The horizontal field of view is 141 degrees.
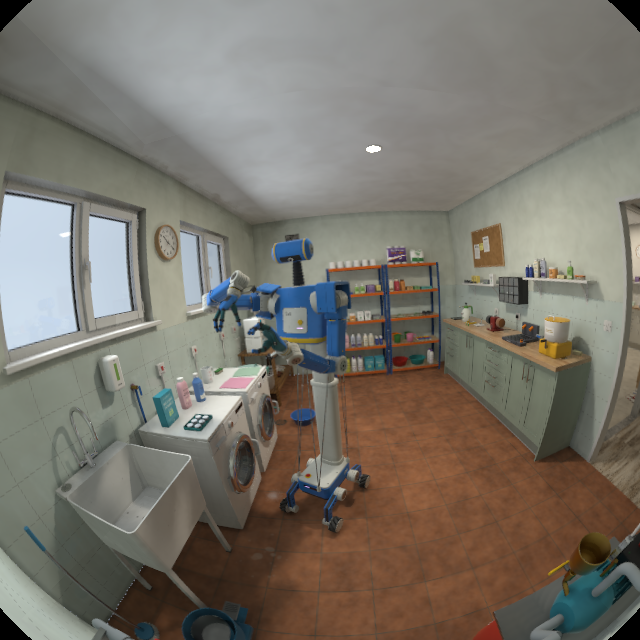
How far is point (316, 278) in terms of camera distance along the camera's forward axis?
4.331 metres

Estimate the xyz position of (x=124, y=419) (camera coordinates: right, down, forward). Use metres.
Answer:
(-1.227, 0.624, 1.221)

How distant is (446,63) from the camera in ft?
2.431

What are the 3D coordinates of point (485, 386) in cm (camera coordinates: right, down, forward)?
(193.4, 77.7, 253.9)

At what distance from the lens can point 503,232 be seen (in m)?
2.533

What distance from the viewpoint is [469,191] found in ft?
9.338

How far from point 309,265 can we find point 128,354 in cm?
333.2

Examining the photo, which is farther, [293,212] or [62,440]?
[293,212]

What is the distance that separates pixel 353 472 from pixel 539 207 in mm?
2985

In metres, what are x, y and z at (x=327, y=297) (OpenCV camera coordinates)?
(0.035, -0.104, 1.198)

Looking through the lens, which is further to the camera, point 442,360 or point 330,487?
point 442,360

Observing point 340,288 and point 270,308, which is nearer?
point 340,288

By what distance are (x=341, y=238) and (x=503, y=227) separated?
2561 mm

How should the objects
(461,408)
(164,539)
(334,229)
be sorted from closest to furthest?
1. (164,539)
2. (461,408)
3. (334,229)

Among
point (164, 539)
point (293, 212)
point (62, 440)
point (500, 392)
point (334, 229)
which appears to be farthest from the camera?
point (334, 229)

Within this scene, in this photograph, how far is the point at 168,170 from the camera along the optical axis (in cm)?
169.5

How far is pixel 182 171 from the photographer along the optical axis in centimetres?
179.0

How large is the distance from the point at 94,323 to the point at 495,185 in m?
4.171

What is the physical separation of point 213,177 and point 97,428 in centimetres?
226.1

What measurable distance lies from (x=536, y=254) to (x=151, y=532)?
11.718 ft

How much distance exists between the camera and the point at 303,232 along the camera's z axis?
166.20 inches

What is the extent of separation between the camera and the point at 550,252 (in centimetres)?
177.1

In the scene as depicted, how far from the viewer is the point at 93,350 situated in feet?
3.487
